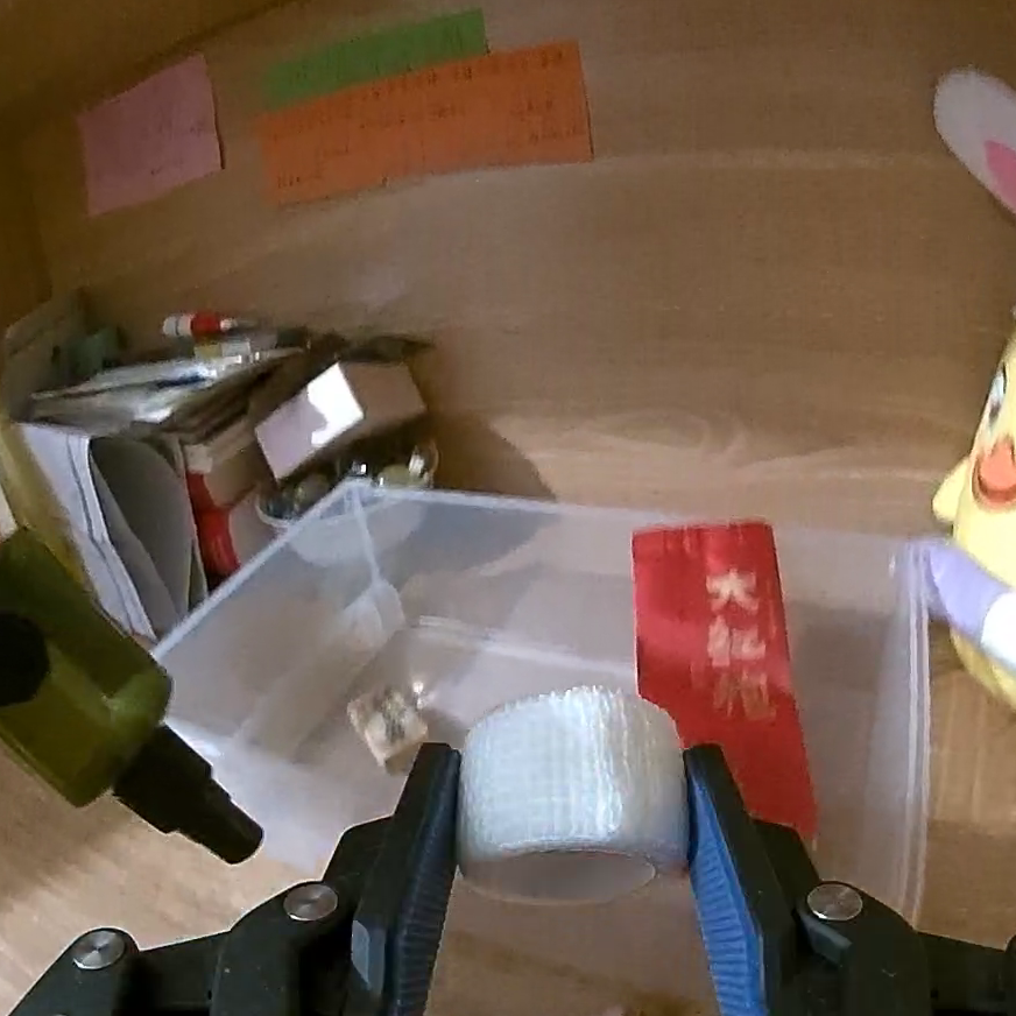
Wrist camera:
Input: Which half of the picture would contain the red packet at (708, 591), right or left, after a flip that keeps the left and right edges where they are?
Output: right
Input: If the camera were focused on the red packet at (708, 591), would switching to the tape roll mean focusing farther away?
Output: no
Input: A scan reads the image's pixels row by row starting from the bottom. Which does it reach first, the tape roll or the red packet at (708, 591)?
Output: the tape roll
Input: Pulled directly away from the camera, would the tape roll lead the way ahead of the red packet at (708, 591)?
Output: no
